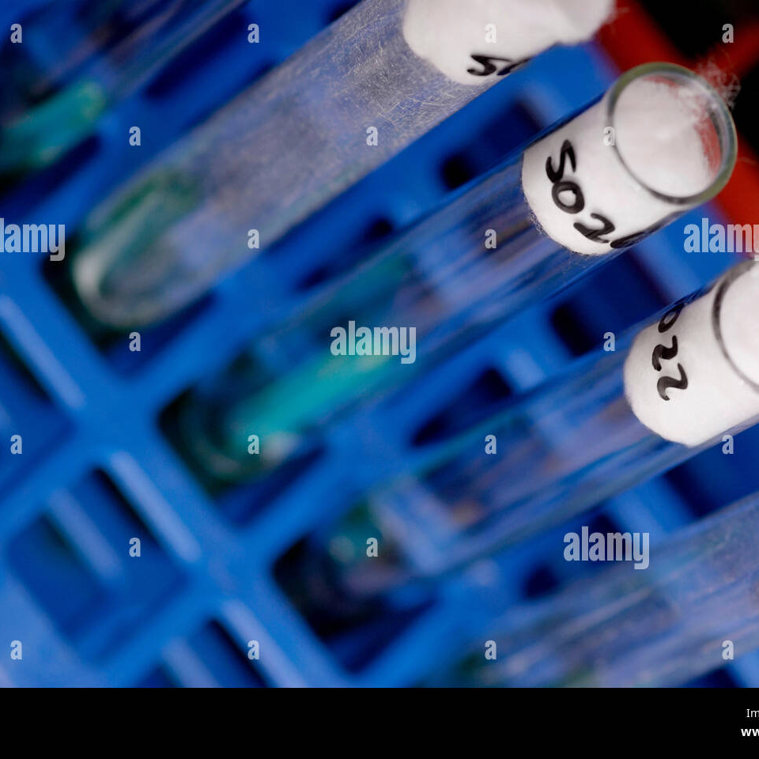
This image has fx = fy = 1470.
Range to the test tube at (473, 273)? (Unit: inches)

7.2 inches

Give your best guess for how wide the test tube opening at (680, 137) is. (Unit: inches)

0.6 inches

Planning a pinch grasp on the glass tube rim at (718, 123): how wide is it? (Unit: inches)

0.6 inches

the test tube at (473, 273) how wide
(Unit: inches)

0.6 inches

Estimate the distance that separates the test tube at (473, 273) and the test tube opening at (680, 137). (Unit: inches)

1.5 inches

